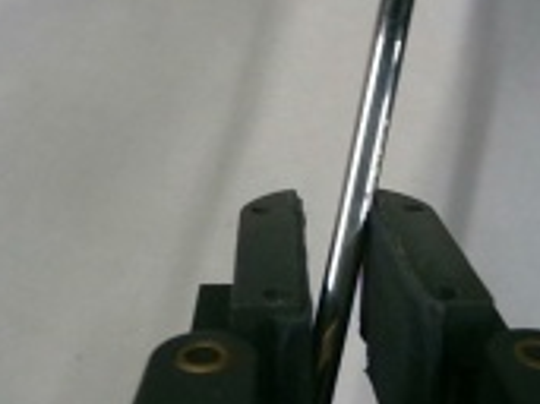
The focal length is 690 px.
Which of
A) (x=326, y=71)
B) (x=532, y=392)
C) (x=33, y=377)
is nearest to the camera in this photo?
(x=532, y=392)

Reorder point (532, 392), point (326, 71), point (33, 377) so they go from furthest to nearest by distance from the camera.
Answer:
point (326, 71), point (33, 377), point (532, 392)

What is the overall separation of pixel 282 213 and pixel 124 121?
9.6 cm

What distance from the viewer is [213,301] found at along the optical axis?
0.292 feet

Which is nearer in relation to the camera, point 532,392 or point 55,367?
point 532,392

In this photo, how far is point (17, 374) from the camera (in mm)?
162

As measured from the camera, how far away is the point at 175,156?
17.8cm

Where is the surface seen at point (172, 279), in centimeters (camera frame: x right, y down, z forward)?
(-2.4, 1.9, 16.6)

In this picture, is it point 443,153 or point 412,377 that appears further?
point 443,153

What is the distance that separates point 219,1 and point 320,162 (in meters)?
0.06

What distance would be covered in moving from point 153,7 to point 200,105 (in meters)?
0.04

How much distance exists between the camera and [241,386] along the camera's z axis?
6.5 centimetres

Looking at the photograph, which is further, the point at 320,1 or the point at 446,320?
the point at 320,1

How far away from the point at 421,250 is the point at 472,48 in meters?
0.11

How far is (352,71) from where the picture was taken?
18.2cm

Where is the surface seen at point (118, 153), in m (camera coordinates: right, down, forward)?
(-0.039, -0.013, 0.179)

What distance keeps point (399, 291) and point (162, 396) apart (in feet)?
0.11

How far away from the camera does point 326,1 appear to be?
190 mm

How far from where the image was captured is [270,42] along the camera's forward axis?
18.7 cm

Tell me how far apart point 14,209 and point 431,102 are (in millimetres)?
111

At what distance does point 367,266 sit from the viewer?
0.329ft

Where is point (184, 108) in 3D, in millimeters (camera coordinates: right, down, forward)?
(-23, -25, 182)

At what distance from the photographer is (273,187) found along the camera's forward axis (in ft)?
0.57
